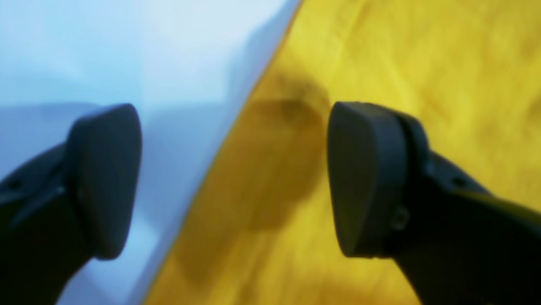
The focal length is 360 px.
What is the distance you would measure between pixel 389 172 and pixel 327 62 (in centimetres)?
6.4

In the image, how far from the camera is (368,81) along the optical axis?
132 millimetres

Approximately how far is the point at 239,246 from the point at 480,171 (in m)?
0.090

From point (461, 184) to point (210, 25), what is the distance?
9.2cm

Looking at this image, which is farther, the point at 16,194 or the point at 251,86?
the point at 251,86

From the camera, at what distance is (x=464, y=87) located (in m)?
0.136

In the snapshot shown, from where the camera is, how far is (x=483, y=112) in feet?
0.448

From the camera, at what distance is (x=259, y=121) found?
0.414 feet

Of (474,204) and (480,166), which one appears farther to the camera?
(480,166)

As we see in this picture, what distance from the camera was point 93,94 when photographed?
0.118 meters

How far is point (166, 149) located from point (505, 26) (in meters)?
0.131

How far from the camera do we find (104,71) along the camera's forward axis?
0.389ft

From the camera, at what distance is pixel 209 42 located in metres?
0.125

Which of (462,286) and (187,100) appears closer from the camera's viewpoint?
(462,286)

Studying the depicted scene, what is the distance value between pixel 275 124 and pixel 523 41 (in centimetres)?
9.7

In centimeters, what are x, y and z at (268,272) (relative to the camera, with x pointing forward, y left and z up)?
(12.5, 0.1, -4.1)

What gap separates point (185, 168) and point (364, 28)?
0.082m

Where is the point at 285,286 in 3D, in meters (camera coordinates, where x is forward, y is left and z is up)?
(0.126, -0.005, -0.046)

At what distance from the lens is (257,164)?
4.92 inches

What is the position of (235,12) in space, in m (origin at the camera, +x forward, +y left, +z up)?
(0.127, 0.013, 0.049)

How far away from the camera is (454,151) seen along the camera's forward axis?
13.5cm
